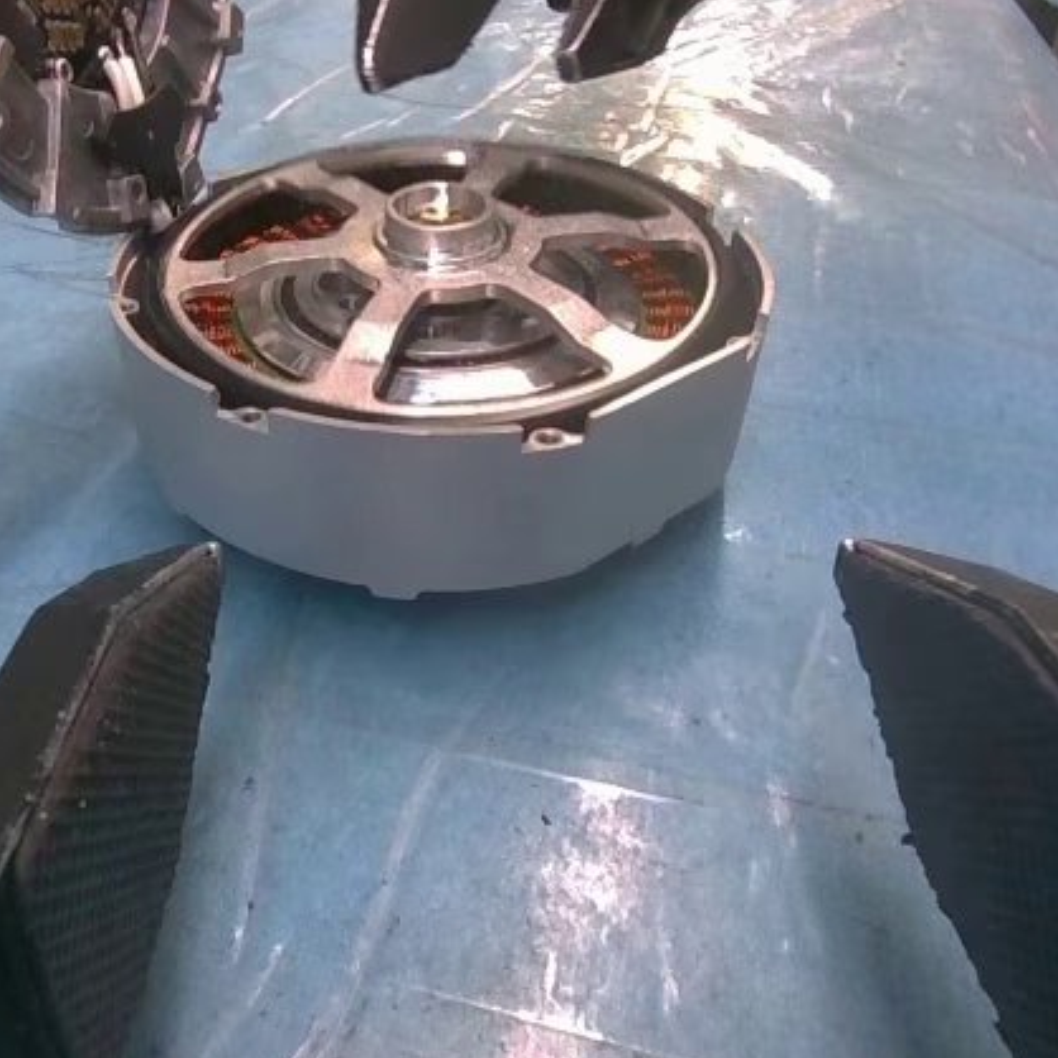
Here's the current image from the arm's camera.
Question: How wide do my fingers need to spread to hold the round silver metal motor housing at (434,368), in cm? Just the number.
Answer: 8.1

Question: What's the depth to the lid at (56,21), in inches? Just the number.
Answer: 5.3

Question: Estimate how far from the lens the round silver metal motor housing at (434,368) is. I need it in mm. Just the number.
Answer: 125

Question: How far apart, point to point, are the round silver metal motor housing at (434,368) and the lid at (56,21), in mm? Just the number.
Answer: 71

